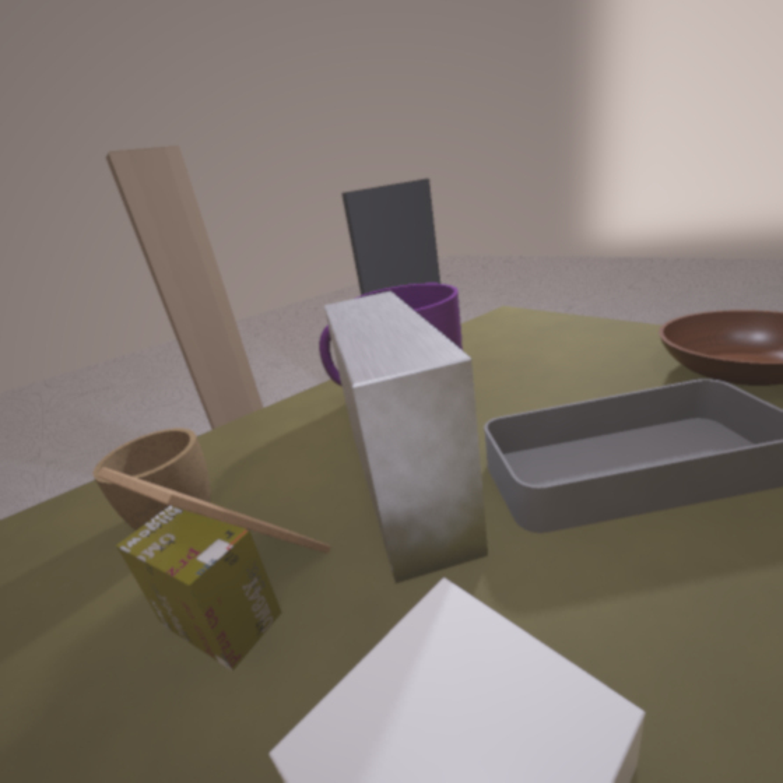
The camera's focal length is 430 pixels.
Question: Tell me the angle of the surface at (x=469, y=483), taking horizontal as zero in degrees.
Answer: 90°

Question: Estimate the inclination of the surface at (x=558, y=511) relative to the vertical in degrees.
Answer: 0°

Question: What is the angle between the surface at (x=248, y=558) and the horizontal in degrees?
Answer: 90°

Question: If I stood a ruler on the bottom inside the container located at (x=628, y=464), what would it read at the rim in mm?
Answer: 28 mm

